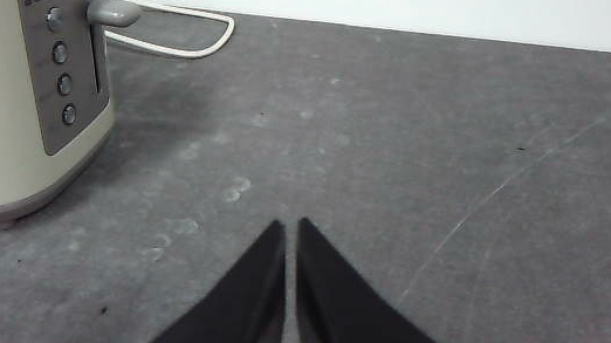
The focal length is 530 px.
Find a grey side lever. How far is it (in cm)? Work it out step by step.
Position in the image: (112, 12)
Edge pixels: (87, 8), (138, 16)
Size in the image = √((138 - 87)² + (16 - 8)²) = 52 px
Physical size ≈ 3.2 cm
Distance from the camera = focal length × physical size / size in the image = 530 × 3.2 / 52 = 32.6 cm
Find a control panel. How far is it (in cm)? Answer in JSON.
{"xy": [62, 52], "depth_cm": 32.3}
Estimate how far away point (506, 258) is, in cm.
33.4
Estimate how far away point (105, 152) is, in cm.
41.6
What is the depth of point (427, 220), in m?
0.36
